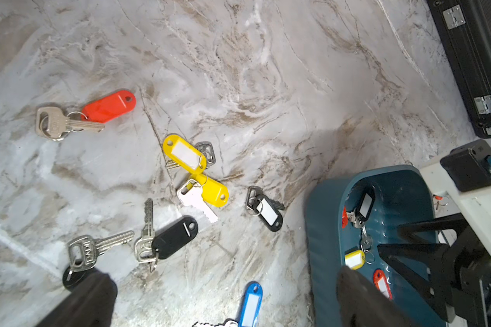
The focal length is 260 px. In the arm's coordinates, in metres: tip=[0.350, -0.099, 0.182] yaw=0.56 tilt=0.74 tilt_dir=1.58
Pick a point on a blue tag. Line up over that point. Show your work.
Blue tag: pixel (254, 293)
Going straight down, the gripper lands at: (148, 219)
Offset right in the picture ≈ 0.113 m
Offset up in the picture ≈ -0.079 m
Picture right, in the arm's axes = (cos(yaw), sin(yaw)) = (cos(0.56), sin(0.56)) = (0.847, 0.531)
Picture up, in the arm's axes = (-sin(yaw), cos(yaw)) = (-0.531, 0.847)
Move = offset right × picture right + offset up × picture up = 0.113 × (0.847, 0.531) + (-0.079) × (-0.531, 0.847) = (0.138, -0.007) m
Target = tip + move = (0.350, -0.099) + (0.138, -0.007) = (0.488, -0.106) m
Distance to move = √(0.138² + (-0.007)²) = 0.138 m
Already lined up (within 0.02 m)? 0.138 ≥ 0.02, so no
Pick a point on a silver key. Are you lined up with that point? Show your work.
Silver key: pixel (86, 248)
Going straight down, the gripper lands at: (148, 219)
Offset right in the picture ≈ -0.051 m
Offset up in the picture ≈ -0.019 m
Picture right, in the arm's axes = (cos(yaw), sin(yaw)) = (cos(0.56), sin(0.56)) = (0.847, 0.531)
Picture up, in the arm's axes = (-sin(yaw), cos(yaw)) = (-0.531, 0.847)
Move = offset right × picture right + offset up × picture up = -0.051 × (0.847, 0.531) + (-0.019) × (-0.531, 0.847) = (-0.033, -0.043) m
Target = tip + move = (0.350, -0.099) + (-0.033, -0.043) = (0.317, -0.142) m
Distance to move = √((-0.033)² + (-0.043)²) = 0.054 m
Lined up (within 0.02 m)? 0.054 ≥ 0.02, so no
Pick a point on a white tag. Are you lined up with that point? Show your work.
White tag: pixel (181, 152)
Going straight down, the gripper lands at: (148, 219)
Offset right in the picture ≈ 0.029 m
Offset up in the picture ≈ 0.059 m
Picture right, in the arm's axes = (cos(yaw), sin(yaw)) = (cos(0.56), sin(0.56)) = (0.847, 0.531)
Picture up, in the arm's axes = (-sin(yaw), cos(yaw)) = (-0.531, 0.847)
Move = offset right × picture right + offset up × picture up = 0.029 × (0.847, 0.531) + 0.059 × (-0.531, 0.847) = (-0.007, 0.065) m
Target = tip + move = (0.350, -0.099) + (-0.007, 0.065) = (0.343, -0.034) m
Distance to move = √((-0.007)² + 0.065²) = 0.065 m
Lined up (within 0.02 m)? 0.065 ≥ 0.02, so no
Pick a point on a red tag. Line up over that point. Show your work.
Red tag: pixel (106, 109)
Going straight down, the gripper lands at: (148, 219)
Offset right in the picture ≈ -0.040 m
Offset up in the picture ≈ 0.094 m
Picture right, in the arm's axes = (cos(yaw), sin(yaw)) = (cos(0.56), sin(0.56)) = (0.847, 0.531)
Picture up, in the arm's axes = (-sin(yaw), cos(yaw)) = (-0.531, 0.847)
Move = offset right × picture right + offset up × picture up = -0.040 × (0.847, 0.531) + 0.094 × (-0.531, 0.847) = (-0.084, 0.058) m
Target = tip + move = (0.350, -0.099) + (-0.084, 0.058) = (0.266, -0.041) m
Distance to move = √((-0.084)² + 0.058²) = 0.102 m
Already lined up (within 0.02 m)? 0.102 ≥ 0.02, so no
